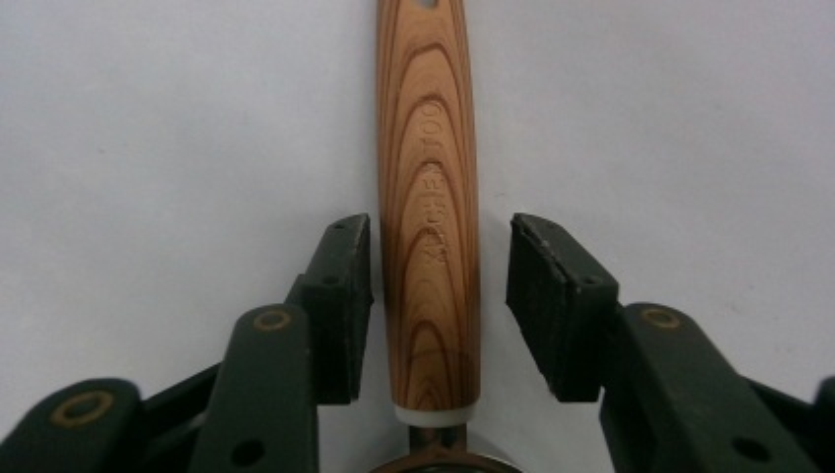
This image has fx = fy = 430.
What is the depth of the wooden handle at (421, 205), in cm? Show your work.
Real span ~ 2.2 cm
Edges: (380, 207), (476, 203)
Apparent span = sqrt((476 - 380)**2 + (207 - 203)**2) = 96 px
Depth = focal length * real span / apparent span = 430 * 2.2 / 96 = 9.9 cm
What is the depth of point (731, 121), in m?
0.11
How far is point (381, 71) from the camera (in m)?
0.10
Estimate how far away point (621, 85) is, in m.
0.11
